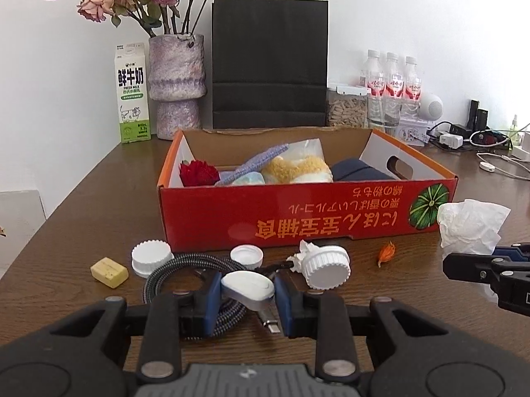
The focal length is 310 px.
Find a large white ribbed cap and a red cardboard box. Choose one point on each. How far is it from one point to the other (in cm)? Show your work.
Large white ribbed cap: pixel (326, 269), depth: about 23.8 cm
Red cardboard box: pixel (305, 215), depth: about 29.6 cm
Difference across the image: about 4.1 cm
Depth difference = 29.6 - 23.8 = 5.8 cm
Distance = sqrt(difference across the image^2 + depth difference^2) = sqrt(4.1^2 + 5.8^2) = 7.1 cm
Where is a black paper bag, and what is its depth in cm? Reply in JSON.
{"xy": [269, 62], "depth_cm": 62.9}
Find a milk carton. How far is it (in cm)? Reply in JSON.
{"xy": [133, 92], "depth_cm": 64.3}
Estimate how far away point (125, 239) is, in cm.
32.7
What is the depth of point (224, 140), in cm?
48.4
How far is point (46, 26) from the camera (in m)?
0.62
